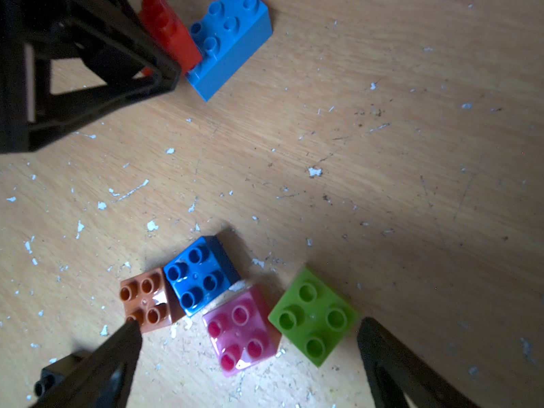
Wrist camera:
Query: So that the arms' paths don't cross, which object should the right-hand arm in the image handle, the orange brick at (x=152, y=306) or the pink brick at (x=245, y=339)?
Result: the pink brick
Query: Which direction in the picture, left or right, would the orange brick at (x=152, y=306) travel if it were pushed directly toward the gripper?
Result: right
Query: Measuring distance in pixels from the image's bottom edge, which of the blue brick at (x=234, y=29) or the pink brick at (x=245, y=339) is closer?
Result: the pink brick
